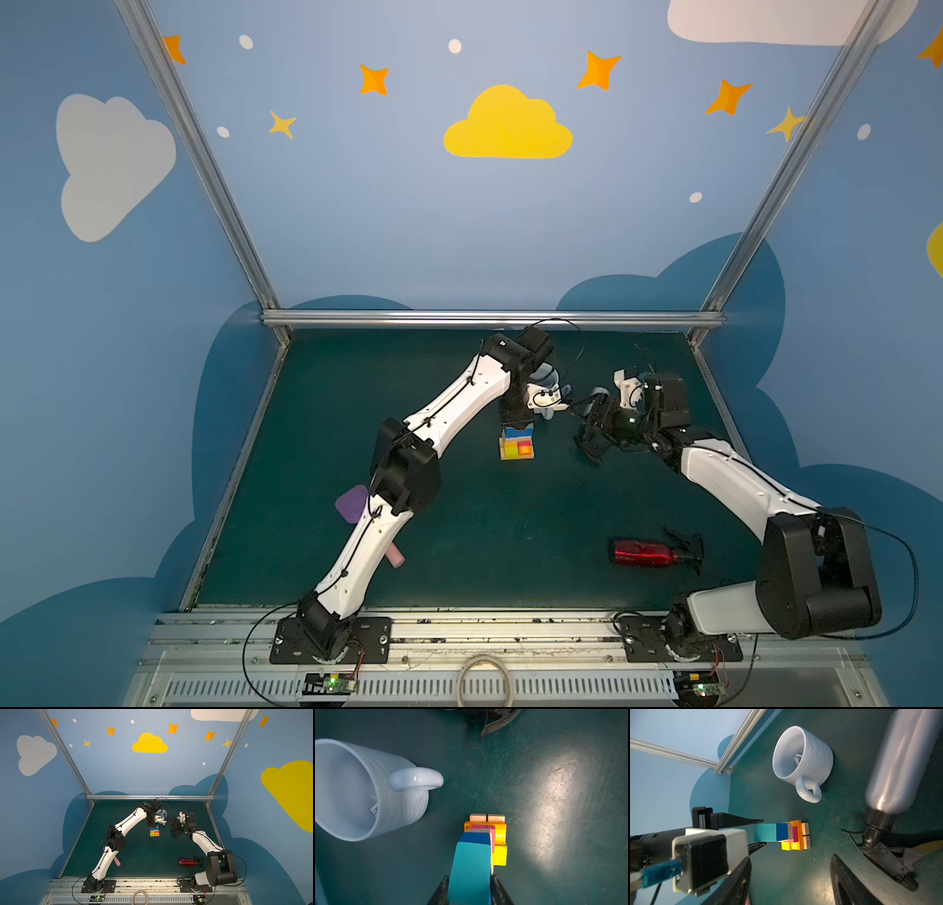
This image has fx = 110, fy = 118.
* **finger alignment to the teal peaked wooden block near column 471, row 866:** 0 cm right, 2 cm up.
